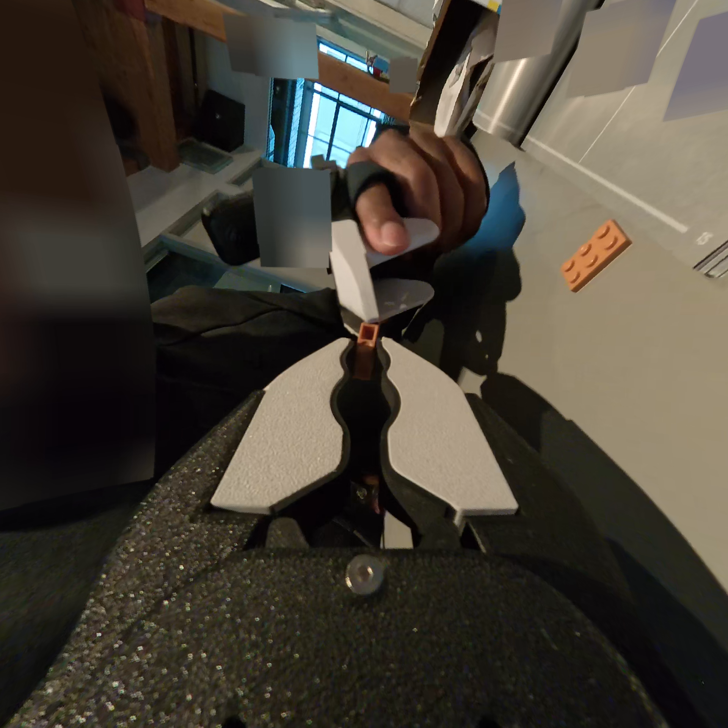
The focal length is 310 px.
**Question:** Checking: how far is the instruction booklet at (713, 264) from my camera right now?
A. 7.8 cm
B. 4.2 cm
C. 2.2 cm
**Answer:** A. 7.8 cm

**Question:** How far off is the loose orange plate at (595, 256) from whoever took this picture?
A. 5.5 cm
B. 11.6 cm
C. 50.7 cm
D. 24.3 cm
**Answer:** B. 11.6 cm

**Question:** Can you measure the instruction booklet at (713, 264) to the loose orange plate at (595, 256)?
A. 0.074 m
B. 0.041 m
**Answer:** B. 0.041 m

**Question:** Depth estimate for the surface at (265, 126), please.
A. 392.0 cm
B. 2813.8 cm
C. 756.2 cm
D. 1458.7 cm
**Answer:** A. 392.0 cm

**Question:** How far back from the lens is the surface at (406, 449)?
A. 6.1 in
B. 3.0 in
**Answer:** B. 3.0 in

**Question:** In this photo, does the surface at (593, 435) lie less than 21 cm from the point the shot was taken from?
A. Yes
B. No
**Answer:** A. Yes

